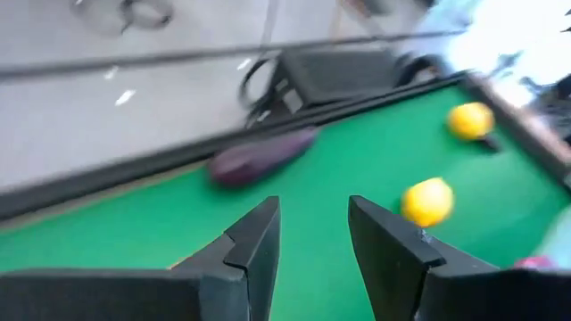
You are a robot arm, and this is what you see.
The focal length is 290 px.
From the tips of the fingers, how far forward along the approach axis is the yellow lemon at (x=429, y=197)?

~21.7cm.

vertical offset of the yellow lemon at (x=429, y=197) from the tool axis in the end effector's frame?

10.2cm down.

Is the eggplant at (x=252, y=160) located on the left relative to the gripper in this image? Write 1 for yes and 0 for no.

1

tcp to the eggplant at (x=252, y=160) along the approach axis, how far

~18.8cm.

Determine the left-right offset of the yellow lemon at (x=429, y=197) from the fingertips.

16.0cm to the right.

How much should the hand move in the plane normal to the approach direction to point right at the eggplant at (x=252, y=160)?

4.7cm to the left, 4.4cm down.

